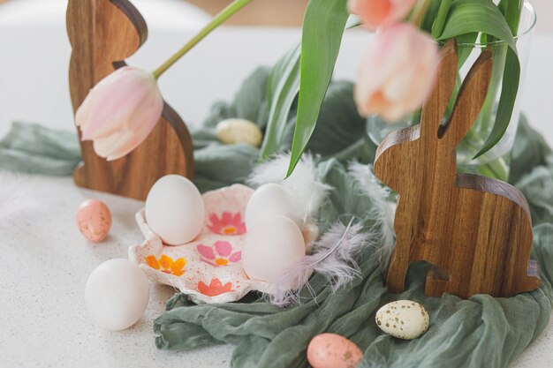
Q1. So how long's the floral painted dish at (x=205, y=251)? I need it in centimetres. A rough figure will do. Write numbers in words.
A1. thirteen centimetres

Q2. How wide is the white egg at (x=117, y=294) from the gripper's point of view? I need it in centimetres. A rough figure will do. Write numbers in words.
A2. five centimetres

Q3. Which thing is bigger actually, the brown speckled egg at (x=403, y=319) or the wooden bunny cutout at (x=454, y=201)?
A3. the wooden bunny cutout

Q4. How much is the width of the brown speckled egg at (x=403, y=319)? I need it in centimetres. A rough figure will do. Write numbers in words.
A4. three centimetres

